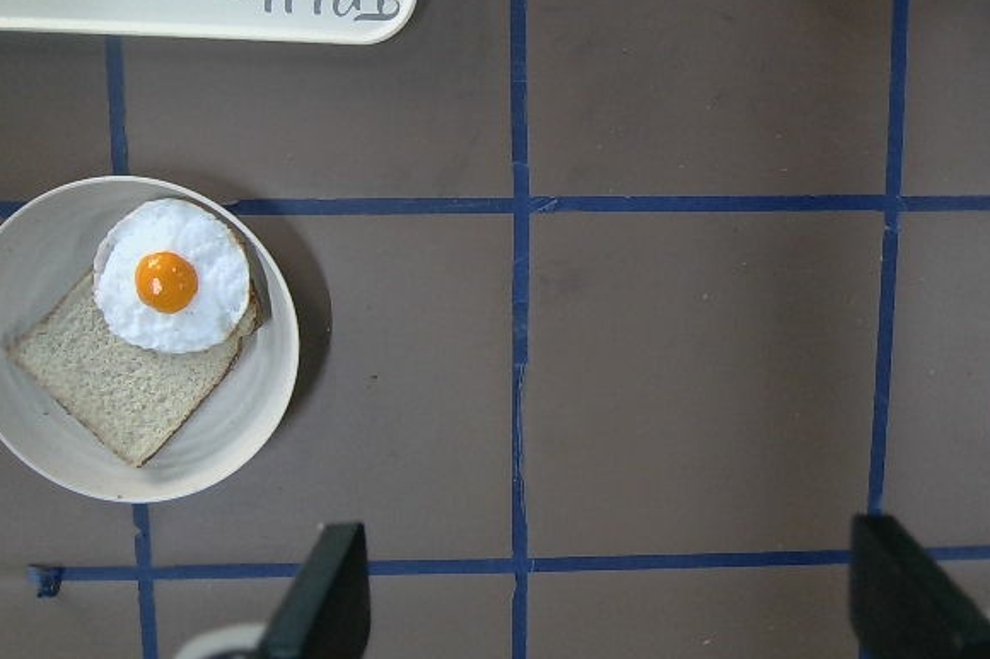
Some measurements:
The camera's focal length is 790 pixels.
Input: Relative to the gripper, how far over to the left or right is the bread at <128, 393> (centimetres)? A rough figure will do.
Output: 27 cm left
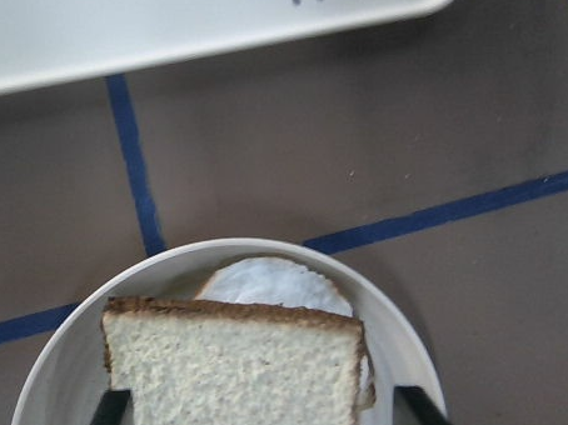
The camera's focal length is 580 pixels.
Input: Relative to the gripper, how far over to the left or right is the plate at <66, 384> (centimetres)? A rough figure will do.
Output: 8 cm left
